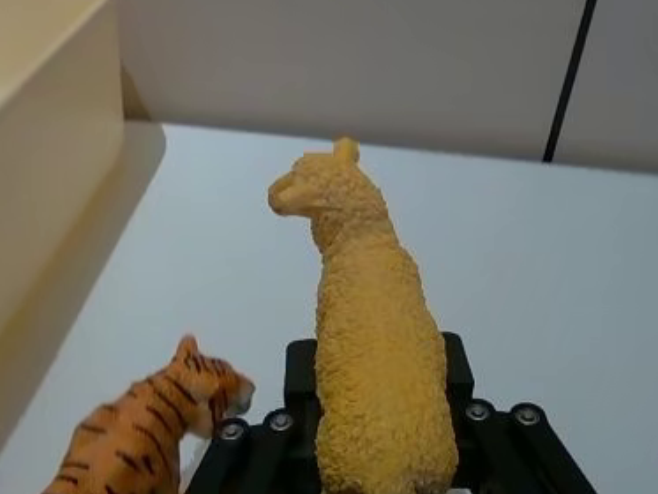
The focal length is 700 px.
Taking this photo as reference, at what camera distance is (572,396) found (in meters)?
0.227

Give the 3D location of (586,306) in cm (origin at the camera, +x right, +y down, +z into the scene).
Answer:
(9.7, 2.2, 25.8)

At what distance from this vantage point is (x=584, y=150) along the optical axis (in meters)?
0.317

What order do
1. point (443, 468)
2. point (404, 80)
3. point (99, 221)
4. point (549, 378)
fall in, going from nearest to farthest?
point (443, 468) → point (549, 378) → point (99, 221) → point (404, 80)

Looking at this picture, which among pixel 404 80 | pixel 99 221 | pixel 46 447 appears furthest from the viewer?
pixel 404 80

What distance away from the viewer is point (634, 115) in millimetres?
303

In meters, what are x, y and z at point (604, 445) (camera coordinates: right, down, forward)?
(0.085, 0.061, 0.214)

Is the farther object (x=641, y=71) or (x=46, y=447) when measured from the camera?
(x=641, y=71)

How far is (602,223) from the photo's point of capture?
11.43 inches

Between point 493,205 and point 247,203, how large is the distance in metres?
0.104

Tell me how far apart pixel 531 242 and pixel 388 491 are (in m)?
0.171

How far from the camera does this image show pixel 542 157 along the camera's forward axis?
0.323 m

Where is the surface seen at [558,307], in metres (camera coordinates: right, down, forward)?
(0.085, 0.023, 0.257)

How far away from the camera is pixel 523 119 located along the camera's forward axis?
31.2 centimetres

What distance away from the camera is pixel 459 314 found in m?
0.253

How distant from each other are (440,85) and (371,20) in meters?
0.043

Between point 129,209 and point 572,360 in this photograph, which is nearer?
point 572,360

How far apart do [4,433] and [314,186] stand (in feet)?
0.397

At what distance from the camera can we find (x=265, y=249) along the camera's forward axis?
0.889 feet

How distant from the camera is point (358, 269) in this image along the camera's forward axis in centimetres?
15.9

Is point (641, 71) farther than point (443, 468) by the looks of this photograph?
Yes

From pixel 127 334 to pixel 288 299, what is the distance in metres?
0.056

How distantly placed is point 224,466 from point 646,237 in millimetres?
216
